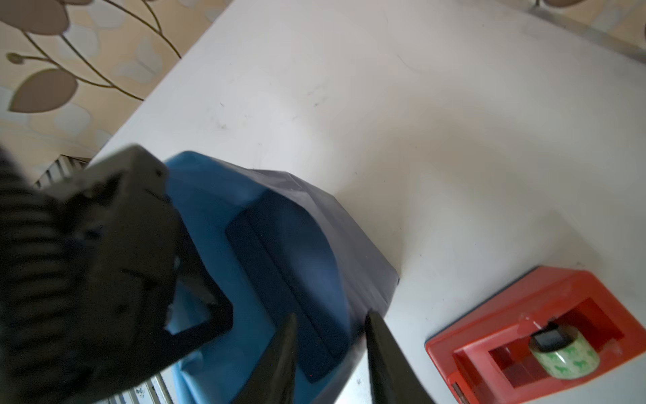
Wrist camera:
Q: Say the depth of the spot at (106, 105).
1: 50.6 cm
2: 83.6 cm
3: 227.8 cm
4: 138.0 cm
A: 1
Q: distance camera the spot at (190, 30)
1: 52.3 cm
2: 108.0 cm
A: 1
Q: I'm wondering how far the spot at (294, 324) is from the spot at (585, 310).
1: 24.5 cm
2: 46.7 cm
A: 1
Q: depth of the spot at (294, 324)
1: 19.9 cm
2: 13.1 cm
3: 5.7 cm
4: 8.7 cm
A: 4
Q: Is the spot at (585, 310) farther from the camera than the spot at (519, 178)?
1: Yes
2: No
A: 2
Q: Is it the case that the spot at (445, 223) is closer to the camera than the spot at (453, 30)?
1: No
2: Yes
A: 2
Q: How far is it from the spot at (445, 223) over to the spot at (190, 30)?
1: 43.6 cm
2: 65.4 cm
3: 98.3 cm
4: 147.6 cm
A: 2
